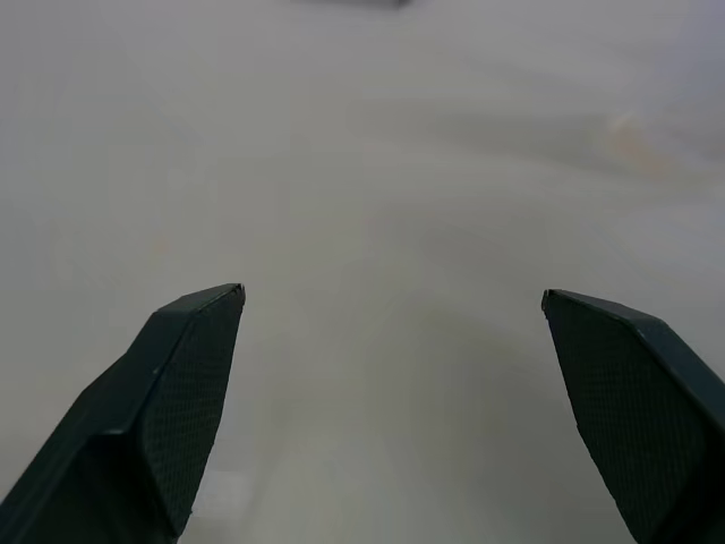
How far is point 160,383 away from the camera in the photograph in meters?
0.061

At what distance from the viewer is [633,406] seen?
6.9cm

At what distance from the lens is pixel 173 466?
6.4 cm

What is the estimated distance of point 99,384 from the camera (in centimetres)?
6.2

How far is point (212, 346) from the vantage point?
0.079 meters

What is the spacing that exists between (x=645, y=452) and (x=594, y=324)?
0.023m

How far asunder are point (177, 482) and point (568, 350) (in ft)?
0.248

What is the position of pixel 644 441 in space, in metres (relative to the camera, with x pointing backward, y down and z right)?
(-0.067, 0.026, 0.043)

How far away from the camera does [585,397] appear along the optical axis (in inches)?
3.27

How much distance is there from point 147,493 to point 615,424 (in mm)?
73

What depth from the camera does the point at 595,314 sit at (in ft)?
0.265

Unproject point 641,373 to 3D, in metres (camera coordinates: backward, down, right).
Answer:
(-0.068, 0.015, 0.043)

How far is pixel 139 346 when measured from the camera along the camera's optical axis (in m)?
0.067

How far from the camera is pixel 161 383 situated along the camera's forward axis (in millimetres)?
61

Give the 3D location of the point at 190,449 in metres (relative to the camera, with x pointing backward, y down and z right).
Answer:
(-0.069, 0.028, -0.027)
